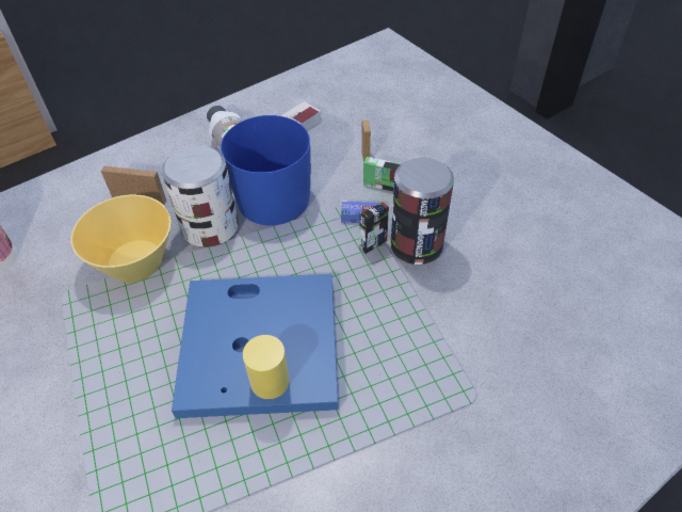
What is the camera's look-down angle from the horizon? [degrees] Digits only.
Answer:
50
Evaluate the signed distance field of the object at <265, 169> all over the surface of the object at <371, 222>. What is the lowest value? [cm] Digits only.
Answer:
9
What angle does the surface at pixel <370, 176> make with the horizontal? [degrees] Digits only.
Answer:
90
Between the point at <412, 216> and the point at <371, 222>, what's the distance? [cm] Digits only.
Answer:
6
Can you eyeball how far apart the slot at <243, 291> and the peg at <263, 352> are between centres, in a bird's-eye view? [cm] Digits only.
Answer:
12
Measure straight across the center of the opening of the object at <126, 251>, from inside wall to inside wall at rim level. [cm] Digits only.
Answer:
11
